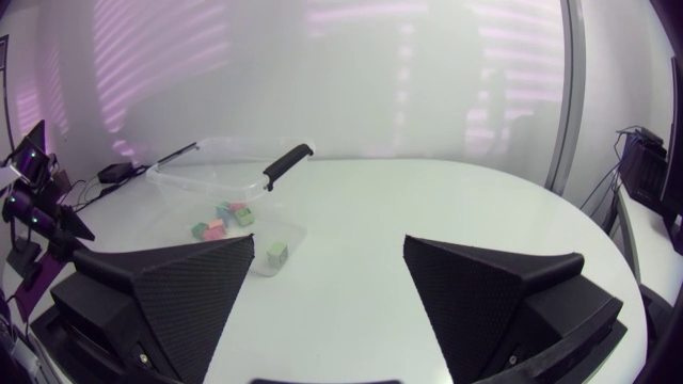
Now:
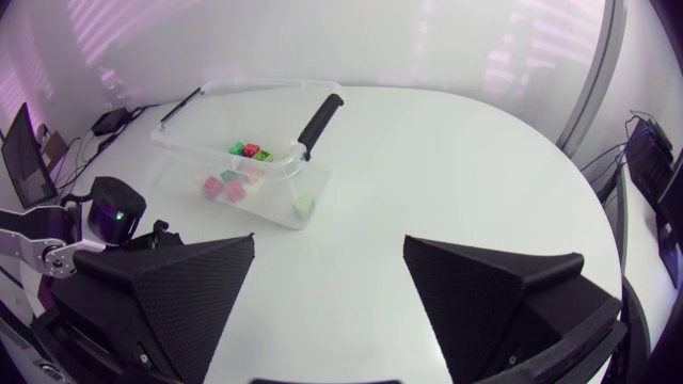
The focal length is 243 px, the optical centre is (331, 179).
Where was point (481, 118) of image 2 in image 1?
[464, 176]
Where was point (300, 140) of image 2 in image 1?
[265, 172]
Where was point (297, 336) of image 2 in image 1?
[253, 374]
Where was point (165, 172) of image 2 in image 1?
[158, 220]
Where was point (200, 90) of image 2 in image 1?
[195, 144]
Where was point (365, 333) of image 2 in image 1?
[329, 378]
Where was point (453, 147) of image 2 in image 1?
[433, 203]
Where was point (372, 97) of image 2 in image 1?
[357, 167]
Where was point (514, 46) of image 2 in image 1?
[490, 101]
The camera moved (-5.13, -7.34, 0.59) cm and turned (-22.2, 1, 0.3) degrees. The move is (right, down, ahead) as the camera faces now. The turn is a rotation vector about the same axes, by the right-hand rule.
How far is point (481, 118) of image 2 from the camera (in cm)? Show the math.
In image 1: (464, 176)
Lens distortion: too large to triangulate
Depth by eye ≈ 55.6 cm
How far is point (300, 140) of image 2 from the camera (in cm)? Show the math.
In image 1: (265, 172)
Lens distortion: small
Corrected for the turn = (265, 172) rotated by (22.2, -1, -0.3) degrees = (254, 72)
Disparity in y = 72 − 140 = -68 px
Pixels from centre = 72 − 179 = -107 px
Depth = (focal length × move down − pixels from centre × move ahead) ÷ disparity = (243 × (-7.34) − (-107) × 0.59) ÷ (-68) = (-1783.62 − (-63.13)) ÷ (-68) = -1720.49 ÷ (-68) = 25.3 cm
